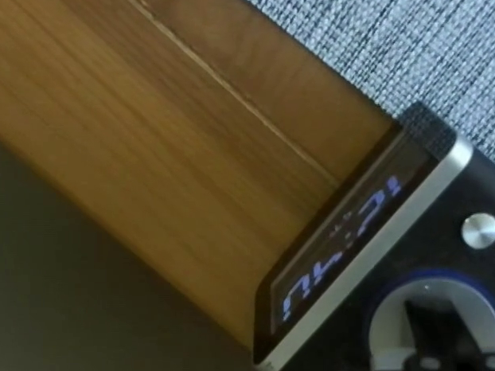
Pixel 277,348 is 64 mm above the table.
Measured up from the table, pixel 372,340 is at 69 mm.
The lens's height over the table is 231 mm.
